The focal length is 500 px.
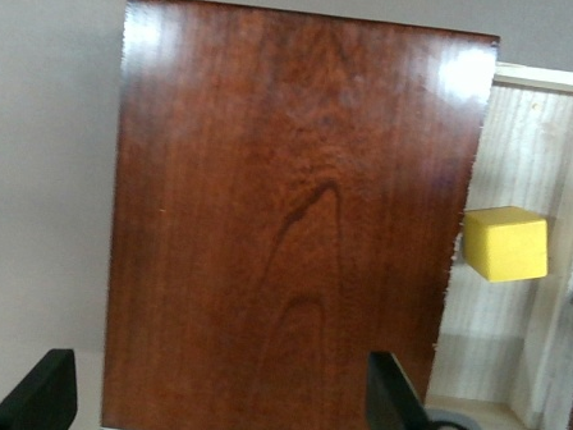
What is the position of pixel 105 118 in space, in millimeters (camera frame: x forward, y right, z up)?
(555, -210, 112)

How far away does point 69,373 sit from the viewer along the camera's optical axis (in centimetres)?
14.3

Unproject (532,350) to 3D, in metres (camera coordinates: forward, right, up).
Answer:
(0.487, 0.230, -0.126)

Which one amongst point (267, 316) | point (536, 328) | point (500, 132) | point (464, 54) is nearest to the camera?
point (464, 54)

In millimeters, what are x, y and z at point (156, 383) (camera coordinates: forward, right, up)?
(399, -105, -135)

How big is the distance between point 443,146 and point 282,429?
0.256 meters

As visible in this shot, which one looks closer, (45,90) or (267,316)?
(267,316)

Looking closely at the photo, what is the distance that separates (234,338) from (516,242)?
9.46 inches

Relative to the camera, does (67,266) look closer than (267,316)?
No

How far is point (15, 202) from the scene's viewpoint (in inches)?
22.75

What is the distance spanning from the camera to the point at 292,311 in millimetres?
385

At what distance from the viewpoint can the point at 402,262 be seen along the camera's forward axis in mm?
377

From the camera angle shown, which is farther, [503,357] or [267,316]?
[503,357]

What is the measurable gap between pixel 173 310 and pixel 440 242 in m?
0.208

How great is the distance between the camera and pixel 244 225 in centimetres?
36.9

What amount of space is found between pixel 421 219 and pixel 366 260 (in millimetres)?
50

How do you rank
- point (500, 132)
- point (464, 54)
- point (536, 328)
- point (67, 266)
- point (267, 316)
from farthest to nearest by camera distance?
point (67, 266) > point (536, 328) > point (500, 132) > point (267, 316) > point (464, 54)

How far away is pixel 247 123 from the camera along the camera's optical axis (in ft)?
1.150

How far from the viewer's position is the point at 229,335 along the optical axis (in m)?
0.390

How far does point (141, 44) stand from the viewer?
33.6 cm

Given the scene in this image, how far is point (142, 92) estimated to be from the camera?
34.4 centimetres

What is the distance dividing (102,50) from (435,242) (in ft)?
1.349

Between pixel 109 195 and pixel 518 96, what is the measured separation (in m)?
0.443
